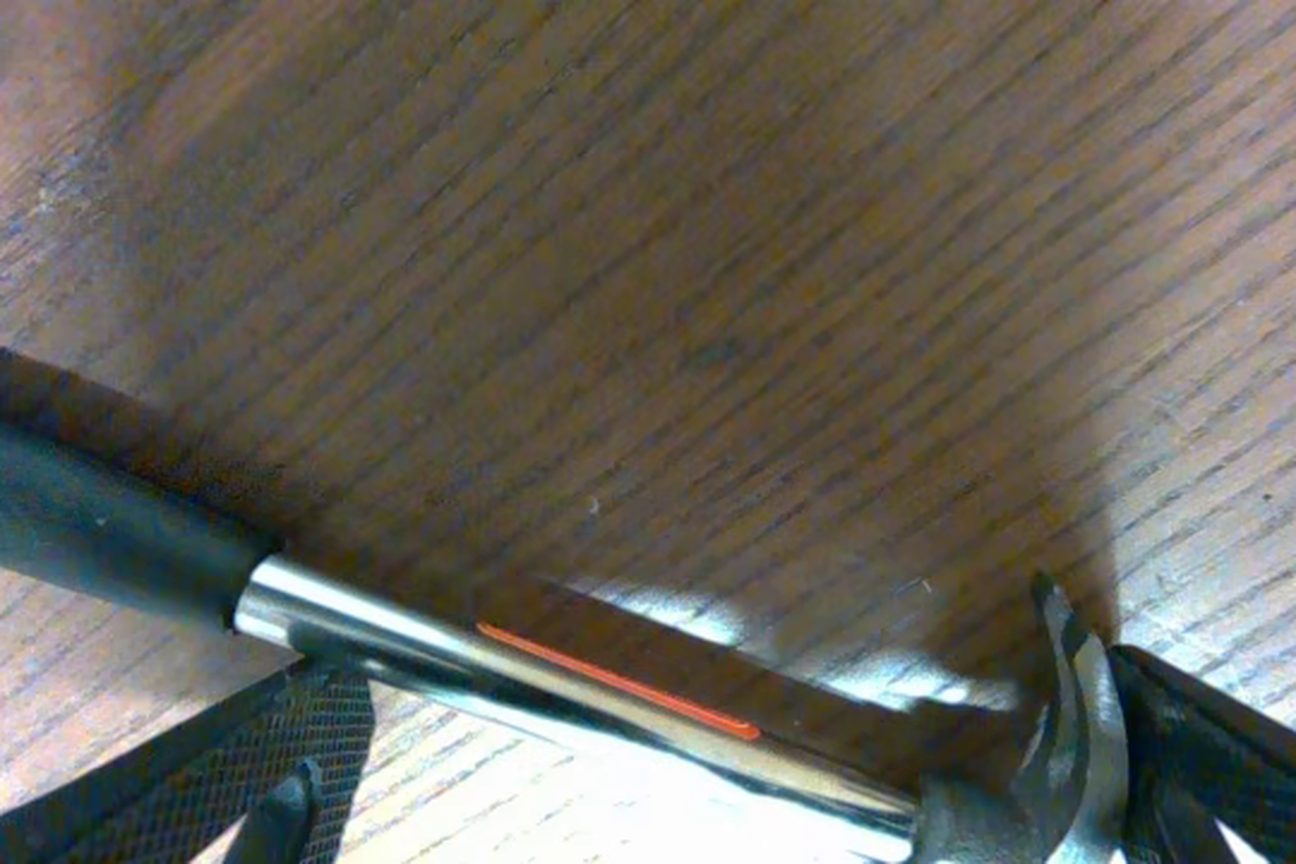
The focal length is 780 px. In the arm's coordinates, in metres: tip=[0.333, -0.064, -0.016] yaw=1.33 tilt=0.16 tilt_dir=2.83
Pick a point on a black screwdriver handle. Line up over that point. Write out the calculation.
Black screwdriver handle: at (68, 524)
Going straight down, the gripper lands at: (718, 714)
Gap right in the image ≈ -0.071 m
Gap up in the image ≈ 0.026 m
Image right, in the arm's axes = (cos(yaw), sin(yaw)) = (cos(1.33), sin(1.33)) = (0.238, 0.971)
Image up, in the arm's axes = (-sin(yaw), cos(yaw)) = (-0.971, 0.238)
Move = gap right × image right + gap up × image up = -0.071 × (0.238, 0.971) + 0.026 × (-0.971, 0.238) = (-0.042, -0.063) m
Target = tip + move = (0.333, -0.064) + (-0.042, -0.063) = (0.291, -0.127) m
Distance to move = √((-0.042)² + (-0.063)²) = 0.076 m
Already lined up (within 0.02 m)? 0.076 ≥ 0.02, so no
